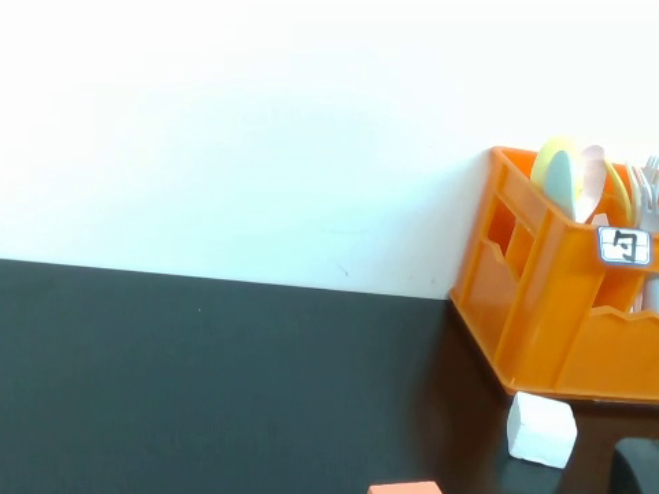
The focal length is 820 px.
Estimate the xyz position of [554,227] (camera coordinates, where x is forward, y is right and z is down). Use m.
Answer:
(0.536, 0.146, -0.012)

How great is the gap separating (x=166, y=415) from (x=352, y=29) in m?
0.288

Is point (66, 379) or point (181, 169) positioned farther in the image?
point (181, 169)

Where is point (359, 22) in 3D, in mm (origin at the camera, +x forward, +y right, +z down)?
(575, 21, -153)

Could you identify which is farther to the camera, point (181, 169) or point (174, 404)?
point (181, 169)

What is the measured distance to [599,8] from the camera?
1.973ft

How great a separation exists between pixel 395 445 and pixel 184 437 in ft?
0.411

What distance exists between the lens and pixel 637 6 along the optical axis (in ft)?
1.987

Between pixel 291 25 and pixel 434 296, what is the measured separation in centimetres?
24.9

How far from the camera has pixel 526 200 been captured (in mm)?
585

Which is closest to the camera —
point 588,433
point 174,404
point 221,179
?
point 174,404

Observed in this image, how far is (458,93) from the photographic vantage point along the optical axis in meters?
0.610

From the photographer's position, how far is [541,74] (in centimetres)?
61.5

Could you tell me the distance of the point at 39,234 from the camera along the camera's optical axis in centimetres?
60.1

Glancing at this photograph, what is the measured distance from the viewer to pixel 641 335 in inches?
22.22

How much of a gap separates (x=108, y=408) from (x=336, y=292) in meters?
0.233

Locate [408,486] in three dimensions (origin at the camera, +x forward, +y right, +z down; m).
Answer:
(0.405, 0.039, 0.119)

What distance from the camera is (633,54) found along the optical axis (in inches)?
24.46

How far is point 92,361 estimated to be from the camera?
507 millimetres

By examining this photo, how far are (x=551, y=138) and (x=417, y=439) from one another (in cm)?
23.7

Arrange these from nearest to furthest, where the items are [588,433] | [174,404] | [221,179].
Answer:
[174,404] < [588,433] < [221,179]

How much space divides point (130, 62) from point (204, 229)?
130 millimetres

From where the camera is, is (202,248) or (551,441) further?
(202,248)
